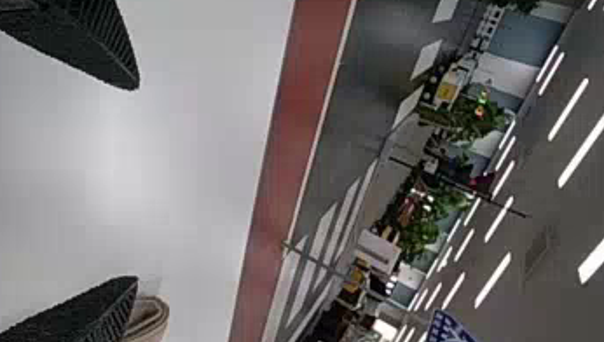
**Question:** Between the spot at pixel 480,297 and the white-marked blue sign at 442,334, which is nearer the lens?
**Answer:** the white-marked blue sign at 442,334

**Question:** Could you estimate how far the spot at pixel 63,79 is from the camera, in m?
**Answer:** 0.253 m

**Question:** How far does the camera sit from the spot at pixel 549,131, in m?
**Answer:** 7.900 m

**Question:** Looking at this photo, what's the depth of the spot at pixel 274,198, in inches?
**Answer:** 121.4 in

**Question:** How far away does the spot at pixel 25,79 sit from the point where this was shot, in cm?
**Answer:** 23.1 cm

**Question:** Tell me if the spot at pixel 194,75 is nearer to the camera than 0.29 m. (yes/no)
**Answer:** no

